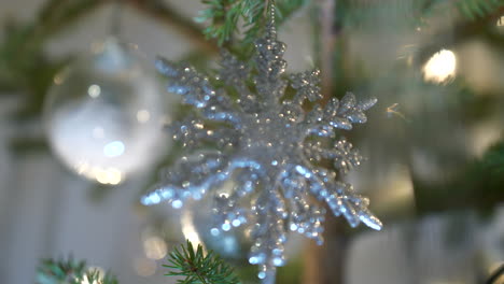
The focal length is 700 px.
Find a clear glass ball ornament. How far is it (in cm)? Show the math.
Position in the image: (107, 114)
Opposite edges: (102, 183), (112, 38)
Span in the image = √((112 − 102)² + (183 − 38)²) = 145 px
Physical span ≈ 8.2 cm
Depth = focal length × physical span / span in the image = 700 × 8.2 / 145 = 39.6 cm
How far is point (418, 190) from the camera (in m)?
0.294
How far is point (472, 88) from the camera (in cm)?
31.2
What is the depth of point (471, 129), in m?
0.319
